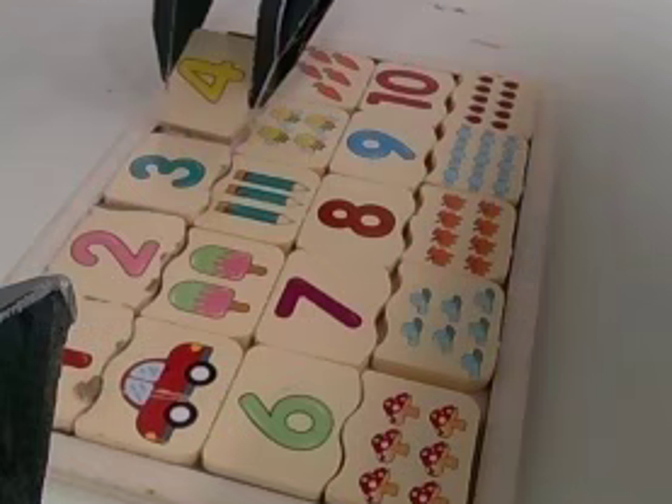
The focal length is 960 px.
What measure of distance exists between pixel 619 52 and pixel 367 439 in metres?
0.220

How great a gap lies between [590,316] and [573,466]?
0.165ft

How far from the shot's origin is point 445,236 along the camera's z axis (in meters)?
0.261

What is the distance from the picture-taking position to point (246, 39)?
0.317 meters

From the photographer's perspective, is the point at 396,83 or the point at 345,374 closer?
the point at 345,374

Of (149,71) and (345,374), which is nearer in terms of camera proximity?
(345,374)

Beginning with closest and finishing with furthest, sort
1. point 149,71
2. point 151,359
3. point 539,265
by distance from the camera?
point 151,359 < point 539,265 < point 149,71

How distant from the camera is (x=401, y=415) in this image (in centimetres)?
21.1

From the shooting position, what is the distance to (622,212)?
0.285 metres

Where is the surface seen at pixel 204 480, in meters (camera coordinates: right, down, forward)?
(-0.027, 0.046, 0.195)

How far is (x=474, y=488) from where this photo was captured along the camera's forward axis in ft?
0.672

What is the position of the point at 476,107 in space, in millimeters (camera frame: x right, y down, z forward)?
(45, -47, 312)

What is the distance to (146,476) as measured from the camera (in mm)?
195

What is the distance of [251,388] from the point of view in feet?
0.696

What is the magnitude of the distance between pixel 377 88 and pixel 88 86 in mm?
94

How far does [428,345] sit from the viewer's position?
22.9 cm

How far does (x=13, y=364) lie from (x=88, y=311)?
144mm

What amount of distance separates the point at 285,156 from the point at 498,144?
0.219 feet

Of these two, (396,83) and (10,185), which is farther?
(396,83)

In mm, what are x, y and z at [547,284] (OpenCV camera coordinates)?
(56, 8, 257)

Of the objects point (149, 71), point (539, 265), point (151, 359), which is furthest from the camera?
point (149, 71)

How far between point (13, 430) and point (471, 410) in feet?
0.475

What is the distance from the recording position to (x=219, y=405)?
208 millimetres
